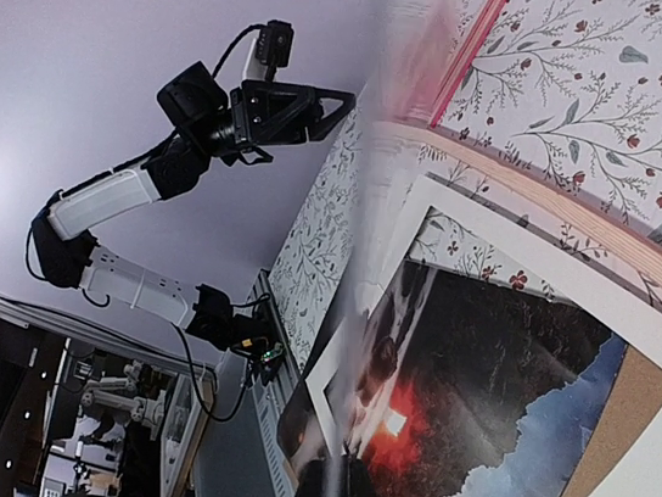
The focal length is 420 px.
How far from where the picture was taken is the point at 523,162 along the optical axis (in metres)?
0.335

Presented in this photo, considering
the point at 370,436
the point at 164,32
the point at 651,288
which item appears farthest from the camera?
the point at 164,32

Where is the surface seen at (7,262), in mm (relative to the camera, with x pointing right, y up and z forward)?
(-724, -24, 736)

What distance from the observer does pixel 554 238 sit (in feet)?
0.926

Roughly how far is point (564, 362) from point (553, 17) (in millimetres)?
347

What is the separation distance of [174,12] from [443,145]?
0.582 metres

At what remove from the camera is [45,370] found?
910 mm

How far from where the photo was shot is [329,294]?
22.85 inches

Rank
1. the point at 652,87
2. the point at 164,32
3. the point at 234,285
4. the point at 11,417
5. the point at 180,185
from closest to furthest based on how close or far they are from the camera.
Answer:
1. the point at 652,87
2. the point at 180,185
3. the point at 164,32
4. the point at 234,285
5. the point at 11,417

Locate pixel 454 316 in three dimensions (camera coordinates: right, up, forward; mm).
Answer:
(106, -57, 341)

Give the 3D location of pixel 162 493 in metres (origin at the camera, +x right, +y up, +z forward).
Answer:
(-0.471, -0.678, 0.951)

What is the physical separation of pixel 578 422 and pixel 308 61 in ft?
2.508

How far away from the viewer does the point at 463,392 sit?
0.989 ft

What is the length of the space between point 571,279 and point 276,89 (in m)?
0.317

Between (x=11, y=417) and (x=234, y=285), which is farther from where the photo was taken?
(x=11, y=417)

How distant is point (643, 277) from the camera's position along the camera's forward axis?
0.681ft

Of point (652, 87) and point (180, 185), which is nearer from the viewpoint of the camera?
point (652, 87)

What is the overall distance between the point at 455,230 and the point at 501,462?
8.69 inches

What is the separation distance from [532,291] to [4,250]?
980 millimetres

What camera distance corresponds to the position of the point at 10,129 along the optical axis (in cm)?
64.7

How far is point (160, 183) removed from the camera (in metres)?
0.501

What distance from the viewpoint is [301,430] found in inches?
19.25

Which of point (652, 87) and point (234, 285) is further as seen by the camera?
point (234, 285)
